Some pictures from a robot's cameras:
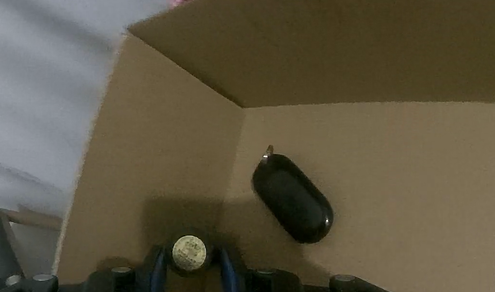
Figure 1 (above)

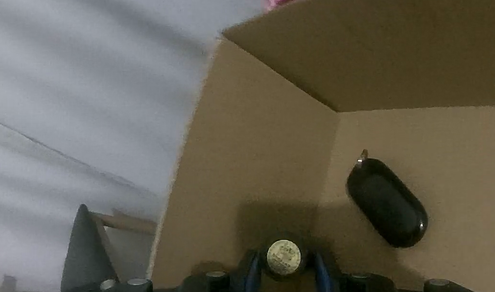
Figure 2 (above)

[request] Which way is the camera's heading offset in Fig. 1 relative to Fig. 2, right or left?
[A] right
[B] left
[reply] A
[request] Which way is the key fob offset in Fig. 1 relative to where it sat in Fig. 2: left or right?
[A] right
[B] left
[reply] B
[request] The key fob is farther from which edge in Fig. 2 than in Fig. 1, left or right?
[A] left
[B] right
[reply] A
